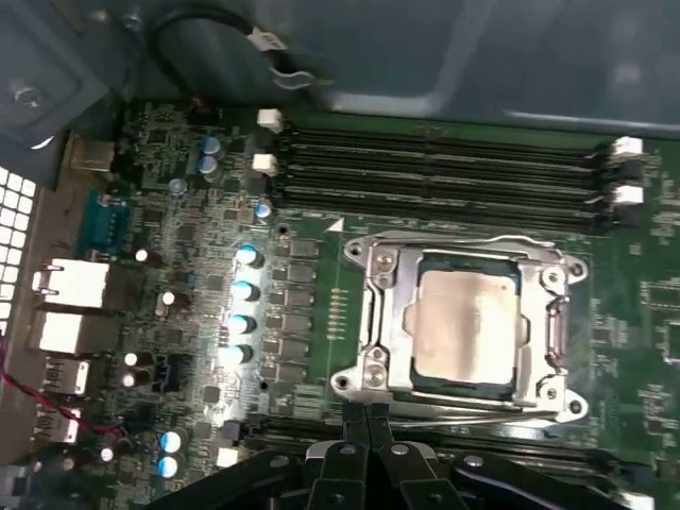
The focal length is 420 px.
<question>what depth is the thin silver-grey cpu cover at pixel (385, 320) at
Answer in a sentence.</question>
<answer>Relative to the camera, the thin silver-grey cpu cover at pixel (385, 320) sits at a depth of 17.2 cm.</answer>
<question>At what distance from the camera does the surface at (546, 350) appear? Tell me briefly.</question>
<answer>The depth of the surface at (546, 350) is 16.7 cm.</answer>
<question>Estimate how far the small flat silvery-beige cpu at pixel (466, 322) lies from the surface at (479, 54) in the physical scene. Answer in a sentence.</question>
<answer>The direct distance between the surface at (479, 54) and the small flat silvery-beige cpu at pixel (466, 322) works out to 9.9 cm.</answer>
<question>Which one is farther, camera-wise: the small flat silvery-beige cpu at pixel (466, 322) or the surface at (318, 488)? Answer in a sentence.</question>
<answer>Given the small flat silvery-beige cpu at pixel (466, 322) and the surface at (318, 488), the farther one from the lens is the small flat silvery-beige cpu at pixel (466, 322).</answer>
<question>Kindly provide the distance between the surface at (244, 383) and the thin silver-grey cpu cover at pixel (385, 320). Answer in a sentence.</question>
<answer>The vector from the surface at (244, 383) to the thin silver-grey cpu cover at pixel (385, 320) has a length of 6.3 cm.</answer>
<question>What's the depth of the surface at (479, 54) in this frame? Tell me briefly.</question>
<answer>The surface at (479, 54) sits 14.7 cm from the camera.</answer>
